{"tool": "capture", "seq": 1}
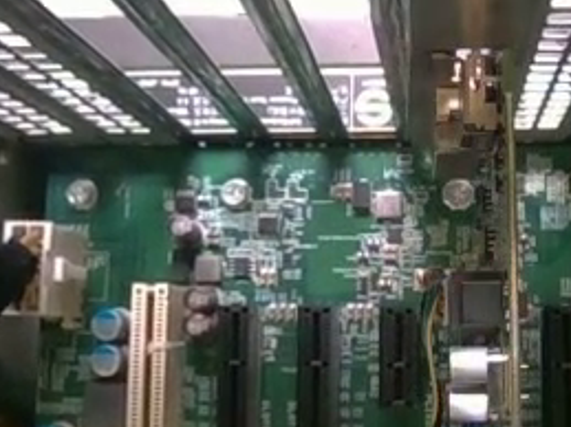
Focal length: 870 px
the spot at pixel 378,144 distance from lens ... 230 mm
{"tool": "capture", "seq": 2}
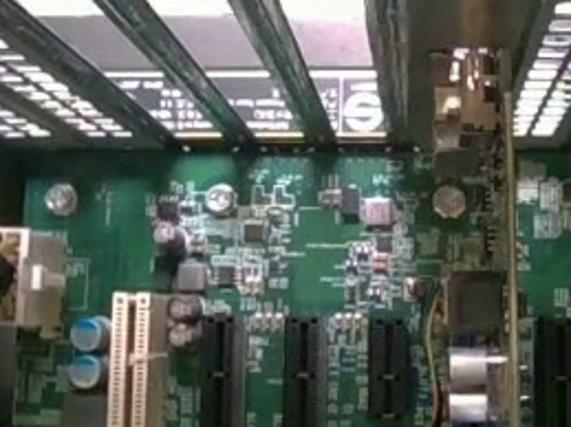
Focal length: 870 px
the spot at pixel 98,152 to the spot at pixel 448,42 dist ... 117 mm
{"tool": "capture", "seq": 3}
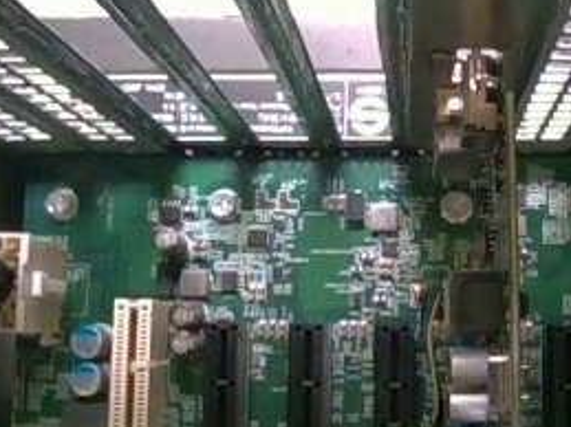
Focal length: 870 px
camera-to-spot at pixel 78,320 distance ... 225 mm
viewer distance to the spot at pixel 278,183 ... 224 mm
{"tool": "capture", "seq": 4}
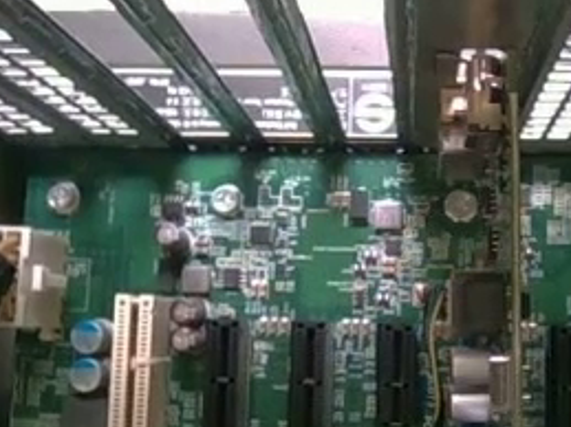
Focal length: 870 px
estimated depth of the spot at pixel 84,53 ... 162 mm
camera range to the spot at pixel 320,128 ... 206 mm
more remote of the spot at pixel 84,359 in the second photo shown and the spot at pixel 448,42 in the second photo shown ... the spot at pixel 84,359 in the second photo shown
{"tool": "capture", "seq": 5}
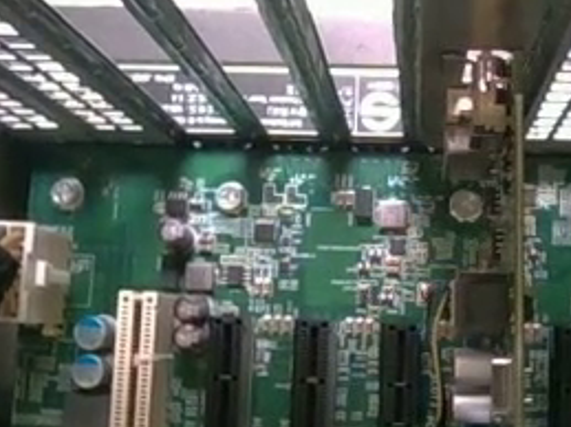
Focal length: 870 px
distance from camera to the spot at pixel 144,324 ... 207 mm
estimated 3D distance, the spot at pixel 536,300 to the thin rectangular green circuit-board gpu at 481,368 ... 67 mm
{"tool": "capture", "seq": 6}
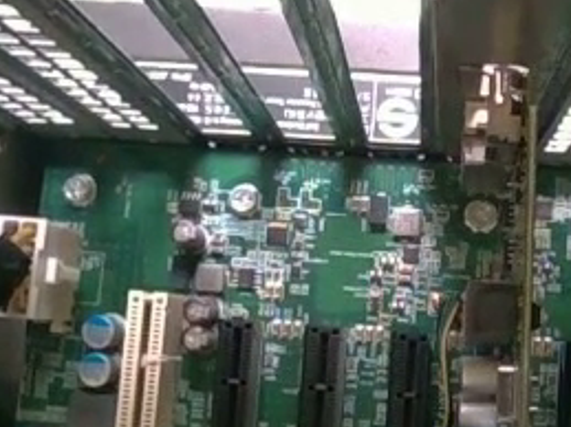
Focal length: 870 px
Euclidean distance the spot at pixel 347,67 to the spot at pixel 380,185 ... 65 mm
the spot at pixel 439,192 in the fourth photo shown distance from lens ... 216 mm
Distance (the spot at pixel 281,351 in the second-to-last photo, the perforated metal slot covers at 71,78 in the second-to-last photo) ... 82 mm
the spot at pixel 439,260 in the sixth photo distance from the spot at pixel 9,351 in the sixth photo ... 107 mm
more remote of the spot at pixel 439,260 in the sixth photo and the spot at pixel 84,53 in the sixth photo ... the spot at pixel 439,260 in the sixth photo
